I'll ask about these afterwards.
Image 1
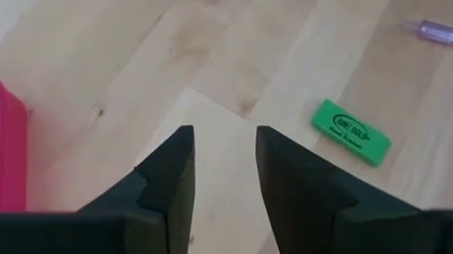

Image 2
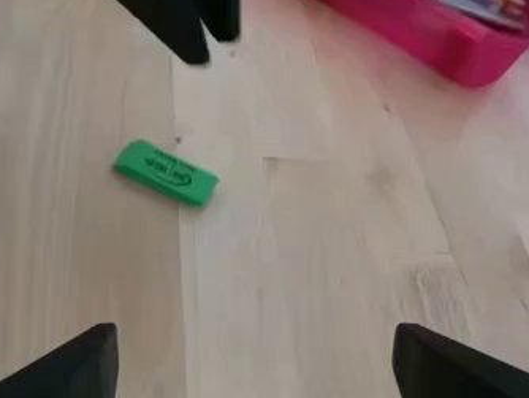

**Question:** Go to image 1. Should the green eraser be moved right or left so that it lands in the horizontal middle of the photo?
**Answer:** left

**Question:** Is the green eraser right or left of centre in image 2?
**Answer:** left

